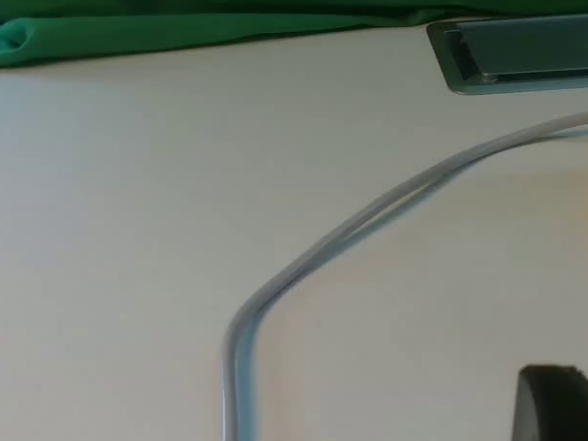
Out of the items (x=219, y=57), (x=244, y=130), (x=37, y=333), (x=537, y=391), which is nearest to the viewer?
(x=537, y=391)

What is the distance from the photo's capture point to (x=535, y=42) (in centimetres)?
59.8

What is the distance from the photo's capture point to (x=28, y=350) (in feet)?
1.223

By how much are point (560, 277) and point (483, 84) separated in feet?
0.652

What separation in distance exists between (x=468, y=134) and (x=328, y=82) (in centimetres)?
11.3

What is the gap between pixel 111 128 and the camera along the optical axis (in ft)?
1.767

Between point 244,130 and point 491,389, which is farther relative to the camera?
point 244,130

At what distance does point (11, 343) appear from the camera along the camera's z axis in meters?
0.377

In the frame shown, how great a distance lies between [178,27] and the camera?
63.7 centimetres

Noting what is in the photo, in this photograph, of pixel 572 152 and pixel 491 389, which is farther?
pixel 572 152

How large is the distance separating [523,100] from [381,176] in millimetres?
124

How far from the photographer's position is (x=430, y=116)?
521 mm

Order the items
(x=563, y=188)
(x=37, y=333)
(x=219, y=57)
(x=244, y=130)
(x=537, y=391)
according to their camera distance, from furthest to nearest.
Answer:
(x=219, y=57)
(x=244, y=130)
(x=563, y=188)
(x=37, y=333)
(x=537, y=391)

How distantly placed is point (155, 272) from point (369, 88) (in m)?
0.216

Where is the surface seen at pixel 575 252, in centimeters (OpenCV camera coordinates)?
(13.0, 1.5, 40.0)

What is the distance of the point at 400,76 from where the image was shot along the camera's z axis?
1.882 feet

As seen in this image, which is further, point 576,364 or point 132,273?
point 132,273

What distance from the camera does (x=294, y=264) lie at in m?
0.408

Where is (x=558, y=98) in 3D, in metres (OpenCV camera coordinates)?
(0.162, -0.075, 0.531)

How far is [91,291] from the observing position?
0.404 metres

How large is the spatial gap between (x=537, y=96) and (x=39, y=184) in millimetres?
300

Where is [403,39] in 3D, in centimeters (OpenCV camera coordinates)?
(7.9, -13.0, 62.3)

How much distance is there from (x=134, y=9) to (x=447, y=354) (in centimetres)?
41.4
